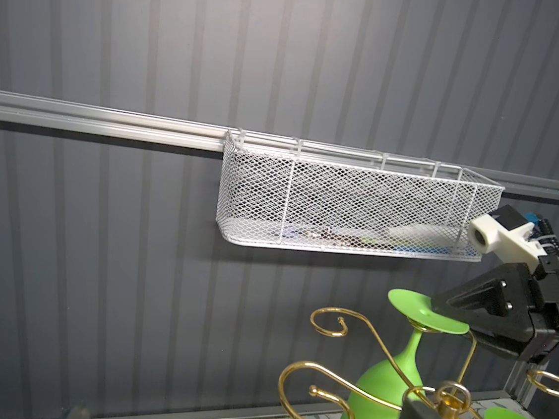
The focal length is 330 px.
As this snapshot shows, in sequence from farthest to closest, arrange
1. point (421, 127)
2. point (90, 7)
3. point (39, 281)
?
point (421, 127) > point (39, 281) > point (90, 7)

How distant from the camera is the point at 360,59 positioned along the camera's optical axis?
516mm

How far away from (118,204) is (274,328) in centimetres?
33.7

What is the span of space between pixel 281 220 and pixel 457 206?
250mm

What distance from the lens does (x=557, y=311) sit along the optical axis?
0.299 m

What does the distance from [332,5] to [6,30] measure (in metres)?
0.410

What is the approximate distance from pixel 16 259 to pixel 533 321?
0.606 meters

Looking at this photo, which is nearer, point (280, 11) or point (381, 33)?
point (280, 11)

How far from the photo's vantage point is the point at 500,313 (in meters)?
0.346

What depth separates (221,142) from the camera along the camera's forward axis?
0.466 metres

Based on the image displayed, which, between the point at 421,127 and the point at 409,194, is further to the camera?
the point at 421,127

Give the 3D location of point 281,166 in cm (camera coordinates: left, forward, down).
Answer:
(0.0, 38.7, -4.5)

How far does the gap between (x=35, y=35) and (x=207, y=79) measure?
0.209 metres

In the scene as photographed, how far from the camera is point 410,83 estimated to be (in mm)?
551

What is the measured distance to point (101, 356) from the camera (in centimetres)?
51.2

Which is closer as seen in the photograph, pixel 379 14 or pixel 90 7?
pixel 90 7

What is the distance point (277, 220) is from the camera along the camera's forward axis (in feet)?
1.325

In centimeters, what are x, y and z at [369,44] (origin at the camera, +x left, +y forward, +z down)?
(-12.7, 51.3, -22.2)

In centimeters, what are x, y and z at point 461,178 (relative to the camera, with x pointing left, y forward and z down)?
(-29.4, 58.6, -4.6)

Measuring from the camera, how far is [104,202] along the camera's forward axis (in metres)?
0.454

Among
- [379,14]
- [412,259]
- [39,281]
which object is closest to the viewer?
[39,281]

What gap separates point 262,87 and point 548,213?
62.8 centimetres

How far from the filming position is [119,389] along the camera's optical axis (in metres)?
0.539
